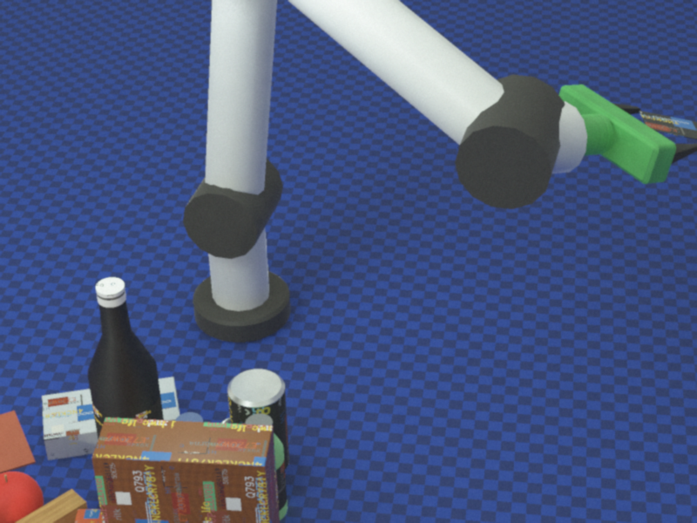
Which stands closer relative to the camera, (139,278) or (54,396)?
(54,396)

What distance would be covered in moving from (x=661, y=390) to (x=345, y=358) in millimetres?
404

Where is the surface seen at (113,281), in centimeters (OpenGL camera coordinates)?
(-24.9, -2.1, -158.7)

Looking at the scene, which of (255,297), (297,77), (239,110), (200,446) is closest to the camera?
(200,446)

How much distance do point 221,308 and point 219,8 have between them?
1.439ft

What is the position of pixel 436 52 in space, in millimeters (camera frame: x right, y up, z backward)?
(92, 217, -1560)

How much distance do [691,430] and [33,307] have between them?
88.9 centimetres

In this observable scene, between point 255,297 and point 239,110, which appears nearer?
point 239,110

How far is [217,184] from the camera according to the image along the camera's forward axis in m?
1.864

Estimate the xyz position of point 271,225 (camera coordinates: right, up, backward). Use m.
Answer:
(-0.113, 0.053, -2.196)

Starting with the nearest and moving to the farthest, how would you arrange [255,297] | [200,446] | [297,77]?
1. [200,446]
2. [255,297]
3. [297,77]

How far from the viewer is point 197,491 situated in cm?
148.3

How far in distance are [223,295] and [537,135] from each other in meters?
0.615

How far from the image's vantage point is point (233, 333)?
1963 millimetres

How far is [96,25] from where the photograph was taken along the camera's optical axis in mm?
2728

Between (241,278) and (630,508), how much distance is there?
1.893ft

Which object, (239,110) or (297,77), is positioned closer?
(239,110)

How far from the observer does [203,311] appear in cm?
197.6

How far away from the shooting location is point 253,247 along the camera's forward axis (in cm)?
192.5

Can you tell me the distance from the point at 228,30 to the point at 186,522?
57.2 centimetres

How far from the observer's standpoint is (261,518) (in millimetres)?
1496

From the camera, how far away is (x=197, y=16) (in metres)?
2.750

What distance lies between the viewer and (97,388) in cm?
162.5
